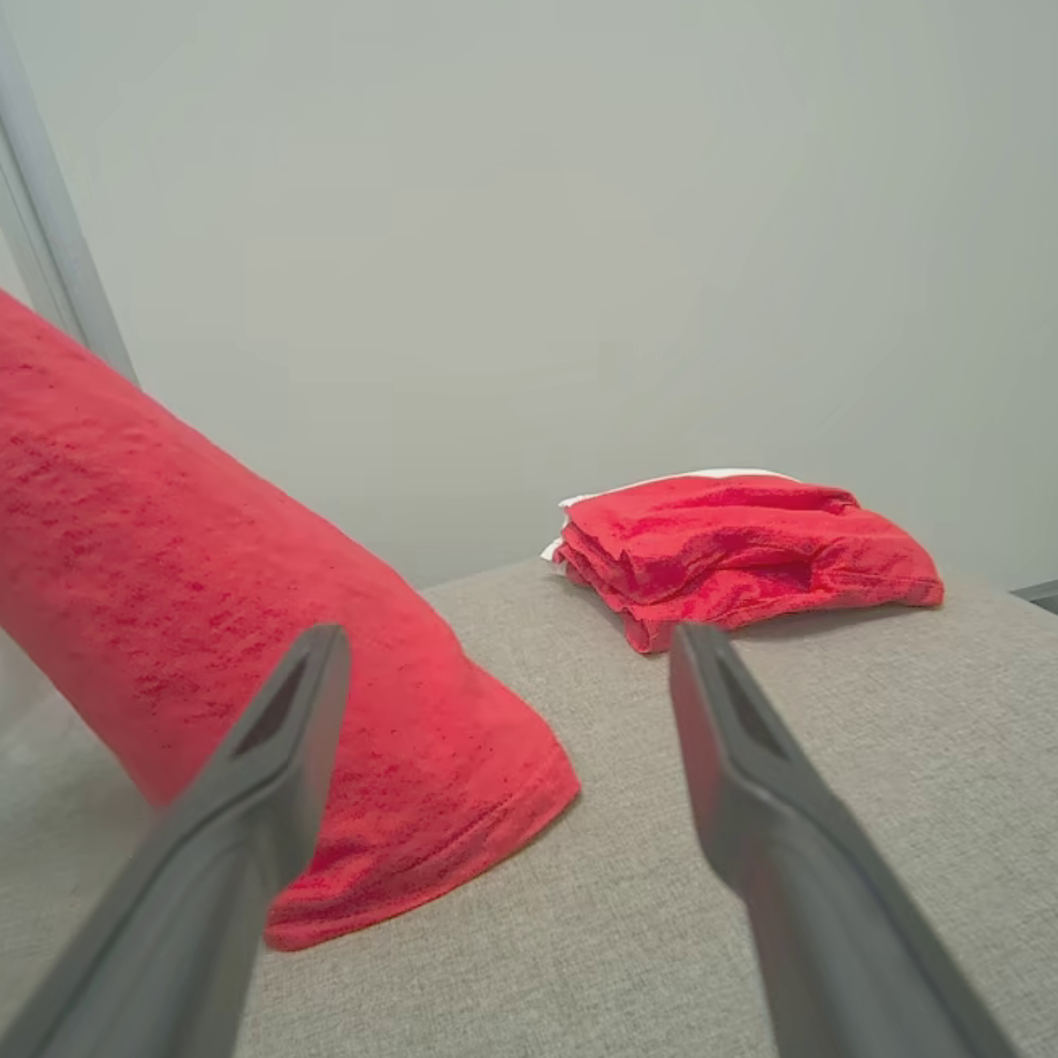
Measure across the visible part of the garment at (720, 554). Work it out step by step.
Actual size ≈ 16.7 cm
Opposite edges: (572, 579), (895, 525)
Size in pixels = √((895 − 572)² + (579 − 525)²) = 327 px
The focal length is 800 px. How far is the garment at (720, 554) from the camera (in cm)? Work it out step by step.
Depth = focal length × actual size / size in pixels = 800 × 16.7 / 327 = 40.9 cm
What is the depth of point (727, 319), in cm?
76.4
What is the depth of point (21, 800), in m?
0.368
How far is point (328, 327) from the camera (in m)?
0.723
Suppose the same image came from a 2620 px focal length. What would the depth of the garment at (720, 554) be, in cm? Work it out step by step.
Depth = focal length × actual size / size in pixels = 2620 × 16.7 / 327 = 133.8 cm
